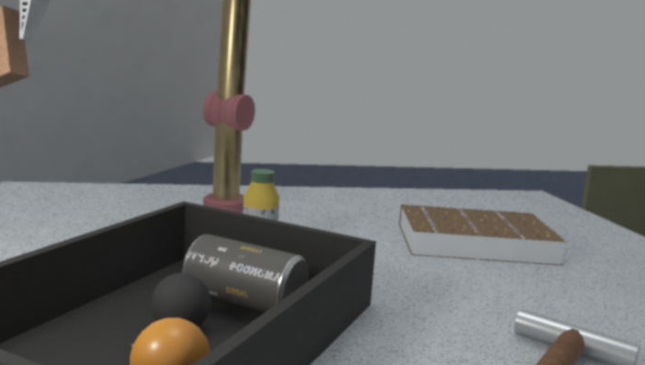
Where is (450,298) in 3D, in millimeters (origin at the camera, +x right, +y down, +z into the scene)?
(149, 136, 734)

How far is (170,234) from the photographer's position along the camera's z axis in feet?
2.472

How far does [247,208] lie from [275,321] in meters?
0.341

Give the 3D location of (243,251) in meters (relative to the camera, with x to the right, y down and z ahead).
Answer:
(-0.083, 0.071, 0.644)

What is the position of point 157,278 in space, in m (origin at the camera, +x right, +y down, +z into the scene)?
(-0.192, 0.112, 0.721)

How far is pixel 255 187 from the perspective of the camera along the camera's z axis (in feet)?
2.648

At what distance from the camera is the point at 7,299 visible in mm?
550

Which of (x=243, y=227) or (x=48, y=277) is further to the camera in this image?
(x=243, y=227)

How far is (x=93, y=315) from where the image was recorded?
0.617m

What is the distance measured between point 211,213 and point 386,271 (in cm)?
23.6

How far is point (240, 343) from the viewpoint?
1.432 feet

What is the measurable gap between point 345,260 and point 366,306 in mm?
95

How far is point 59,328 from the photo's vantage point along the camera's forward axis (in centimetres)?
58.6

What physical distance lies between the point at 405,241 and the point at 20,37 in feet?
1.932

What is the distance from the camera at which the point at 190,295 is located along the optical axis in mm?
573

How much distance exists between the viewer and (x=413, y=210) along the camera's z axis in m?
0.974

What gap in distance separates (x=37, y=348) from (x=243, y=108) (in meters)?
0.479

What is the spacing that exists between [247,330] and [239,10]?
57.5 centimetres

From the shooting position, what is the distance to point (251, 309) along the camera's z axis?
0.646 meters
